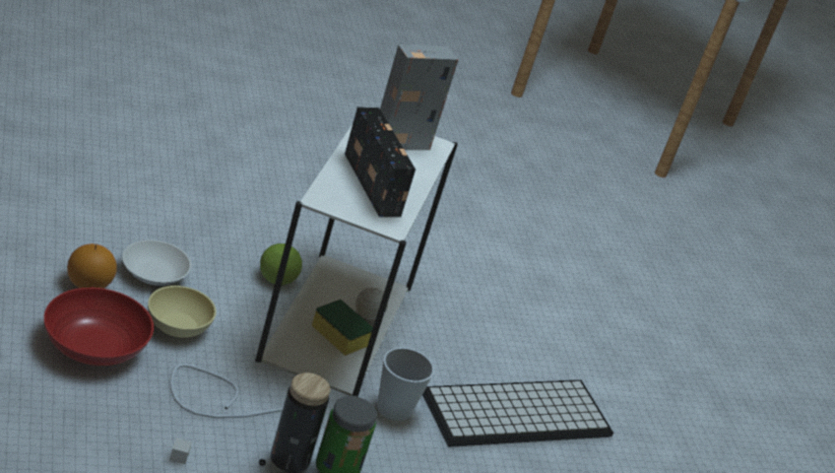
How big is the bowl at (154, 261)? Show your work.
True size ~ 11.4 cm
Edge pixels: (122, 257), (190, 267)
Size in pixels = sqrt((190 - 122)**2 + (267 - 257)**2) = 69 px
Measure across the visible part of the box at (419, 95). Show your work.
True size ~ 10.0 cm
Edge pixels: (386, 86), (444, 103)
Size in pixels = sqrt((444 - 386)**2 + (103 - 86)**2) = 60 px
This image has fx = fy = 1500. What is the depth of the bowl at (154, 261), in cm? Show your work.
Depth = focal length * true size / size in pixels = 1500 * 11.4 / 69 = 247.8 cm
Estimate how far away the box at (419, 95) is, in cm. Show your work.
Depth = focal length * true size / size in pixels = 1500 * 10.0 / 60 = 250.0 cm
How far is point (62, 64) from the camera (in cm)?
297.8
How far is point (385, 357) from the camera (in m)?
2.334
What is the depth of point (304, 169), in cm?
289.3
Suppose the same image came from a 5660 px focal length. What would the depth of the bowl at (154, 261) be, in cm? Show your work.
Depth = focal length * true size / size in pixels = 5660 * 11.4 / 69 = 935.1 cm
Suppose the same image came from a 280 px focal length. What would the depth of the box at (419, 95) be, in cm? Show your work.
Depth = focal length * true size / size in pixels = 280 * 10.0 / 60 = 46.7 cm
